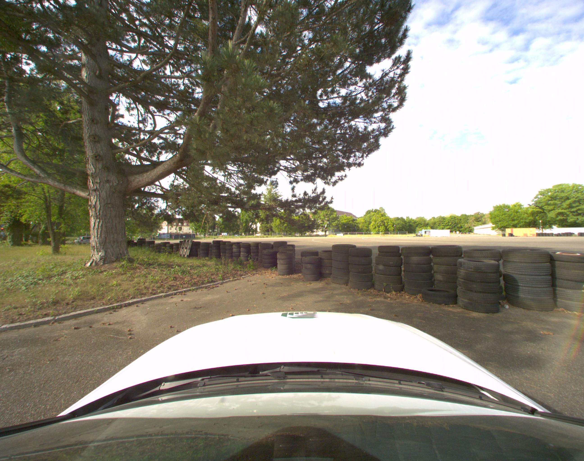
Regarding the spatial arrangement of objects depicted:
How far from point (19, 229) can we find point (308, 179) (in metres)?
34.6

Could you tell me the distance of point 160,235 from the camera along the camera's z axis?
65.3m

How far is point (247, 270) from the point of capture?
8584 millimetres

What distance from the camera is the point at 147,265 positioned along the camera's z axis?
7624mm

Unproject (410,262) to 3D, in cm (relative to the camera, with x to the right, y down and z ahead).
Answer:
(279, 81, 532)

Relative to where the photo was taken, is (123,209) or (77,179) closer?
(123,209)

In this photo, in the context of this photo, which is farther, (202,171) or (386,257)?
(386,257)

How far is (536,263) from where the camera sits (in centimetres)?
408

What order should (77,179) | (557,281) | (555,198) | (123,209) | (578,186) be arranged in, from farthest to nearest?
(555,198) → (578,186) → (77,179) → (123,209) → (557,281)

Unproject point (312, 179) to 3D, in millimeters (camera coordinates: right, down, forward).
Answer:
(723, -2227, 9813)

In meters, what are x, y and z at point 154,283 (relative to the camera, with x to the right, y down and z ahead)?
(-3.80, 1.44, 5.87)

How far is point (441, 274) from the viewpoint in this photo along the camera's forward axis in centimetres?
504

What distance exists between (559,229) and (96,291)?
97665 mm

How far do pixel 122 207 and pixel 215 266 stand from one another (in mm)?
3893

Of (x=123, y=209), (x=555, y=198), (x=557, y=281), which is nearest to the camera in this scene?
(x=557, y=281)

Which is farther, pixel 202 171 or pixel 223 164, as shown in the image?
pixel 202 171

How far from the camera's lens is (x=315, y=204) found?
38.0 ft

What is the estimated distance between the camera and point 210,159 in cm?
299

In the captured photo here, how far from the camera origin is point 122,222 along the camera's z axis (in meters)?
7.78

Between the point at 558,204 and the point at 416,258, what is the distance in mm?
107860

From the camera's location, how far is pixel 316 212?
10043mm

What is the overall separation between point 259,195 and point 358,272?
27.1 ft

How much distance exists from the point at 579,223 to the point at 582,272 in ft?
359
